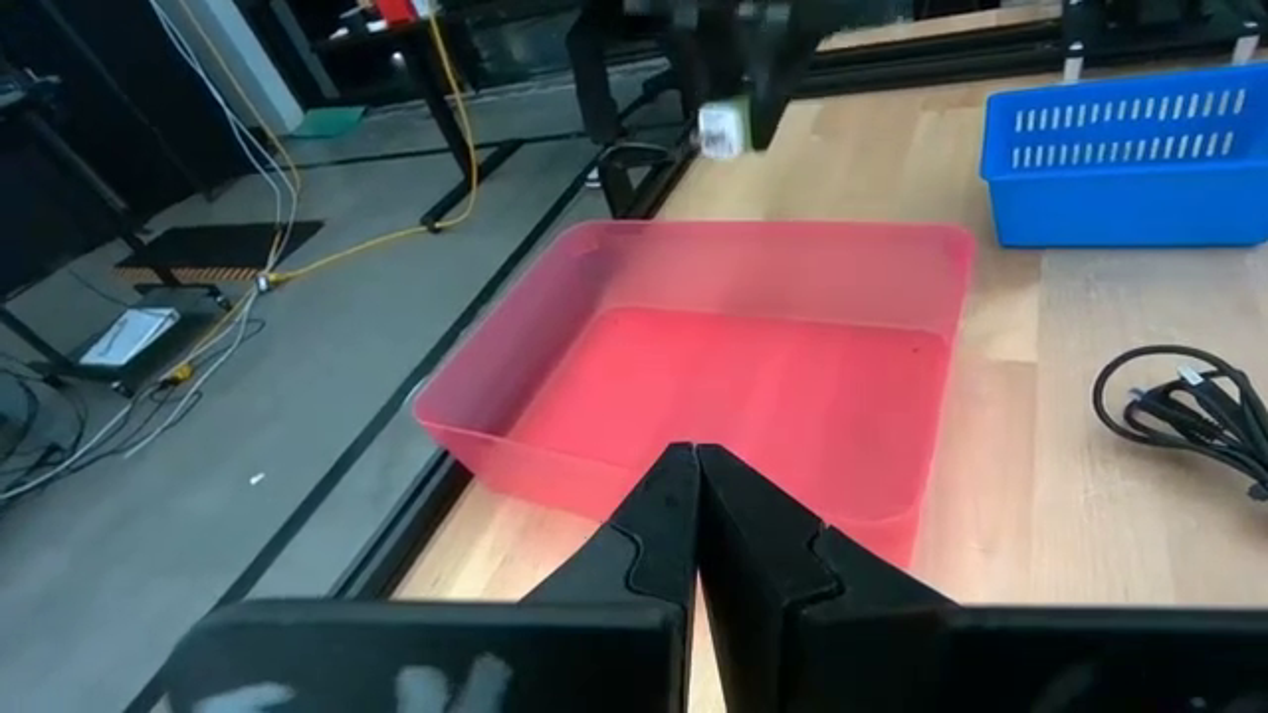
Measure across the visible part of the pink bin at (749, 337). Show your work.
Real size ≈ 26.0 cm
Edges: (479, 327), (941, 398)
Size in the image = √((941 - 479)² + (398 - 327)²) = 467 px
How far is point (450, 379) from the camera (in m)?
0.360
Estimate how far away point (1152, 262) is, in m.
0.354
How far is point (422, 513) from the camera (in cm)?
35.2
